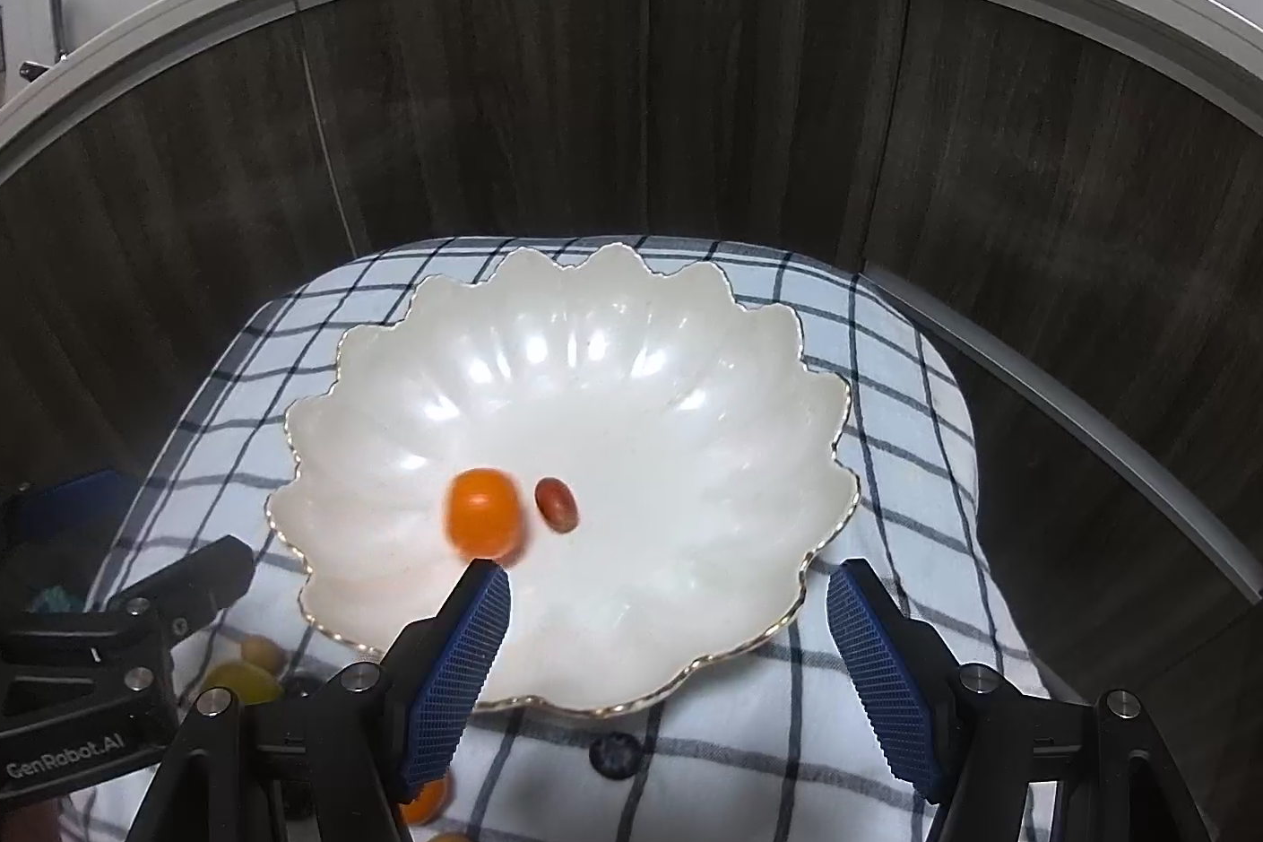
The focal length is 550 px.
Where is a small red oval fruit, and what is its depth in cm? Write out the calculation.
Location: (558, 504)
Edges: (545, 478), (568, 531)
Size in the image = √((568 - 545)² + (531 - 478)²) = 58 px
Actual size ≈ 2.9 cm
Depth = focal length × actual size / size in the image = 550 × 2.9 / 58 = 27.5 cm
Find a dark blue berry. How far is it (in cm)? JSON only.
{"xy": [614, 755], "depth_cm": 19.0}
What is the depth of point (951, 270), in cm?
47.9
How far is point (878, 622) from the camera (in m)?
0.091
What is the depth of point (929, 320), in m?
0.525
